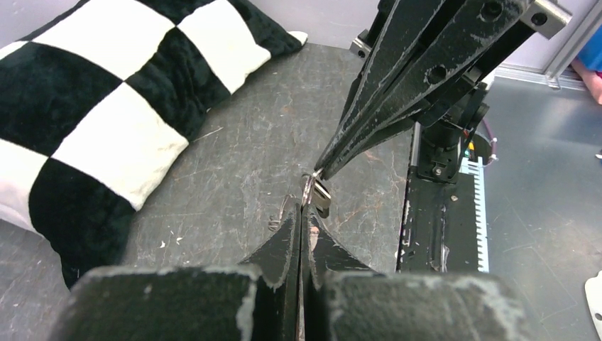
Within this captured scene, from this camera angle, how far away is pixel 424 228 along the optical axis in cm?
48.8

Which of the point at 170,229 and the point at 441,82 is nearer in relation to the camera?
the point at 441,82

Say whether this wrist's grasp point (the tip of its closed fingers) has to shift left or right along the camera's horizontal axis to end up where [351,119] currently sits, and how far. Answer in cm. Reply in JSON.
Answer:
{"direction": "right", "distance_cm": 2.7}

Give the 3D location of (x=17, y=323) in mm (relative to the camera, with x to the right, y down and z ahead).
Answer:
(-381, 201, 404)

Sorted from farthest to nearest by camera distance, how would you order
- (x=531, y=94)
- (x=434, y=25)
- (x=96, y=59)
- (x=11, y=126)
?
(x=531, y=94)
(x=96, y=59)
(x=11, y=126)
(x=434, y=25)

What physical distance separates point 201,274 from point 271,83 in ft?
2.30

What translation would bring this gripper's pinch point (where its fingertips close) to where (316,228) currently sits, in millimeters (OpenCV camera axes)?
(6, 2, -37)

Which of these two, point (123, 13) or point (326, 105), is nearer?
point (123, 13)

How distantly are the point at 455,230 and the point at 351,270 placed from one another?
0.47 metres

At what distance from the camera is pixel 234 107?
0.65m

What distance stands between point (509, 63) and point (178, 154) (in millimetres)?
785

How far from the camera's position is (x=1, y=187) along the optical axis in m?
0.38

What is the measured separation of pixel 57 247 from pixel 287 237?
0.42 metres

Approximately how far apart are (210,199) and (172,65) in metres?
0.23

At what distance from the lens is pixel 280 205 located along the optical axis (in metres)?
0.51

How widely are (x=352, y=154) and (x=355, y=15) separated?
2.285ft

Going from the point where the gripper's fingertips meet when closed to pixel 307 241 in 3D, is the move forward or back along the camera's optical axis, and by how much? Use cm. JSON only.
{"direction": "back", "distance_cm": 4.9}

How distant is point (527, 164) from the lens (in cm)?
56.5

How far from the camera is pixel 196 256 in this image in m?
0.46

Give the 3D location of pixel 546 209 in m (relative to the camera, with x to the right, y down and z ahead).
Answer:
(0.402, 0.064, 0.507)

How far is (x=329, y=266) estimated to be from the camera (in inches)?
3.12

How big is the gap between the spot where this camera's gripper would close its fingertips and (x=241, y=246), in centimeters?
34.8

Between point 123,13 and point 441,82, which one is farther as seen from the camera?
point 123,13

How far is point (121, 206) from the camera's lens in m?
0.43

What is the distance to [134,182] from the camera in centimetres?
45.1

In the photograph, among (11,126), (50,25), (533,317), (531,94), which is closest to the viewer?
(11,126)

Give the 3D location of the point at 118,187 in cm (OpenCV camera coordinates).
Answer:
(-26.2, 2.2, 42.6)
